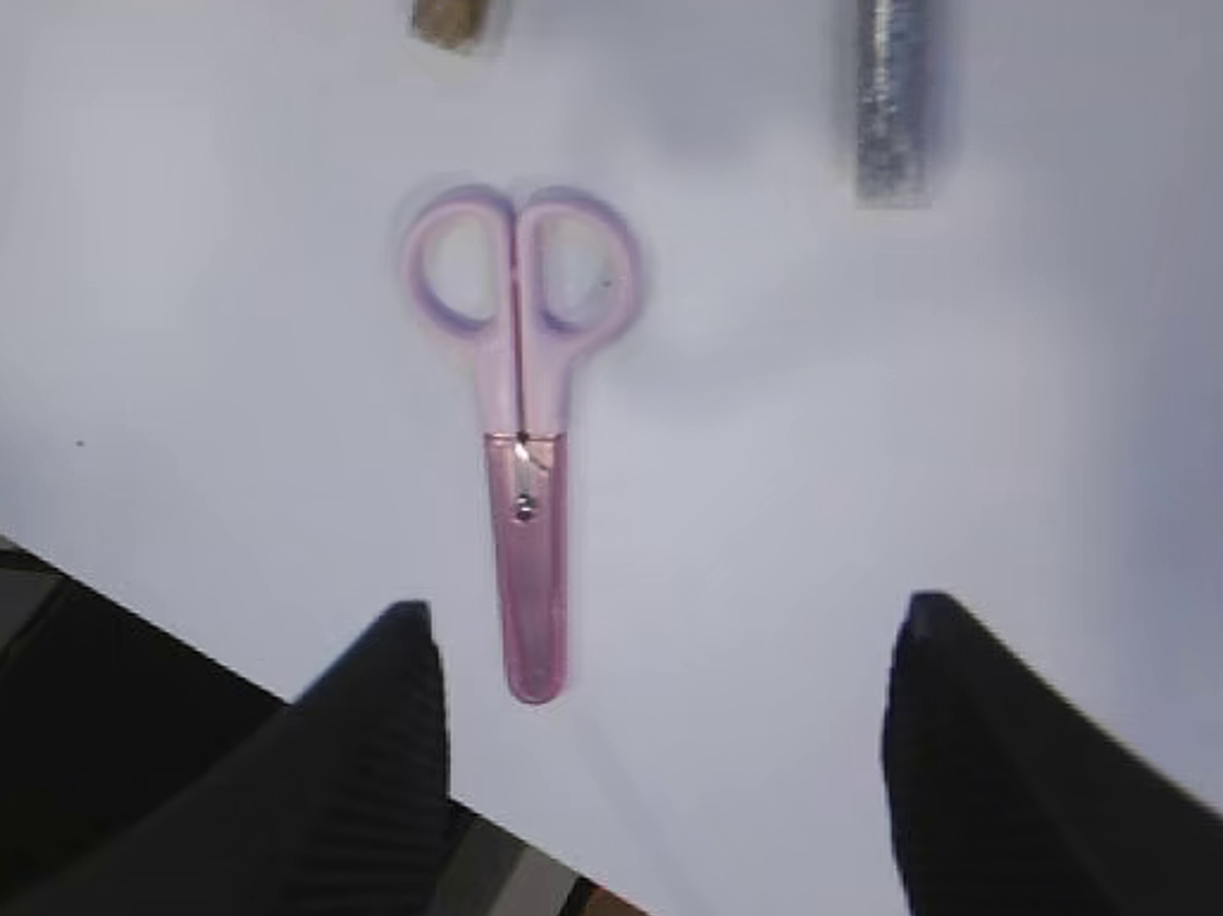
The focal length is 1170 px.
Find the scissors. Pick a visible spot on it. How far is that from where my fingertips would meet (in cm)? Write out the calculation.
Where the fingertips would meet: at (658, 631), depth ~ 12.1 cm
Scissors: at (525, 351), depth ~ 26.9 cm
Forward = object depth - fingertip depth = 26.9 - 12.1 = 14.8 cm
Right of the fingertips ~ -3.2 cm
Down from the fingertips ~ -3.3 cm
Total distance = sqrt(forward**2 + right**2 + down**2) = sqrt(14.8**2 + (-3.2)**2 + (-3.3)**2) = 15.5 cm
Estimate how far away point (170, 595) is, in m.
0.299
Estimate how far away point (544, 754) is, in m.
0.298
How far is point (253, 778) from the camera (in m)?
0.083
